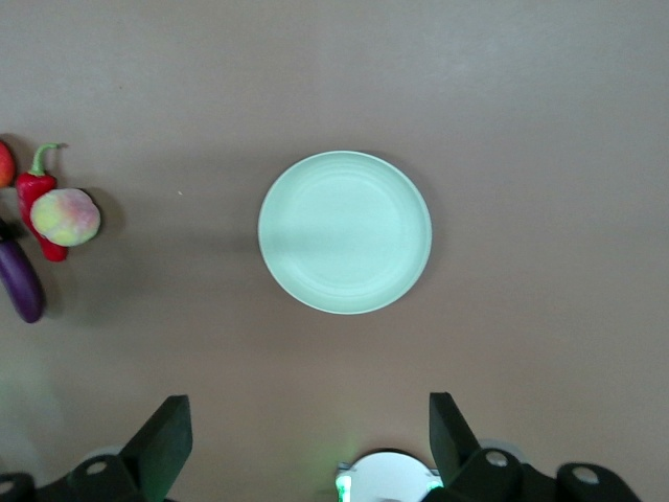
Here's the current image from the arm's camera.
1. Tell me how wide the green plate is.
About 23.0 centimeters
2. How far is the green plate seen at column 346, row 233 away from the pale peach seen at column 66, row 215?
About 37.0 centimeters
